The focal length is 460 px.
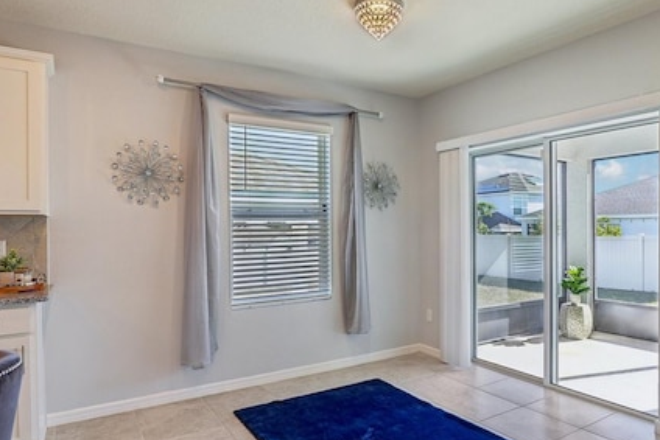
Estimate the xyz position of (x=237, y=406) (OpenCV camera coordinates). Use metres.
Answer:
(-0.65, 1.36, 3.41)

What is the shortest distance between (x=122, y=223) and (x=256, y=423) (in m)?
1.69

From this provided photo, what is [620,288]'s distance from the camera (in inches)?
122

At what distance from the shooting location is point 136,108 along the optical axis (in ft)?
11.5

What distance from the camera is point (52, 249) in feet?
10.7

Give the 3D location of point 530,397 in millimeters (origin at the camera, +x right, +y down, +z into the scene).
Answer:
(1515, 1338, 3272)

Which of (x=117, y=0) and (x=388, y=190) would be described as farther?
(x=388, y=190)

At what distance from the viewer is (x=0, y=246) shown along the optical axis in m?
3.13

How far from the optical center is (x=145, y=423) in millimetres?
3196

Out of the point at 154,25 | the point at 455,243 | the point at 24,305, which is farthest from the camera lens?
the point at 455,243

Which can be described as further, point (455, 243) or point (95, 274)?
point (455, 243)

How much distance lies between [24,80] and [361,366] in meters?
3.29

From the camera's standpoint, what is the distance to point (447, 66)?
374 cm

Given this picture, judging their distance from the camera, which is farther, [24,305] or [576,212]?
[576,212]

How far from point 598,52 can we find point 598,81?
0.20 metres

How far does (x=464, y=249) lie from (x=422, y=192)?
862 millimetres

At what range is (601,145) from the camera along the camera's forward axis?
125 inches

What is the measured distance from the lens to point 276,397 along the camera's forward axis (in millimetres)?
3552

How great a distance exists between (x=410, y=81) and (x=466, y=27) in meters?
1.19

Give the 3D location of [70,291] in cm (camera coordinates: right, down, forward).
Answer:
(-171, 48, 330)

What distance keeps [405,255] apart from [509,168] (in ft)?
4.48

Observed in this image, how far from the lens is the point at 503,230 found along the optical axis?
3.96m

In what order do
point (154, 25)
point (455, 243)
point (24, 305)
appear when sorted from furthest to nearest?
point (455, 243) → point (154, 25) → point (24, 305)
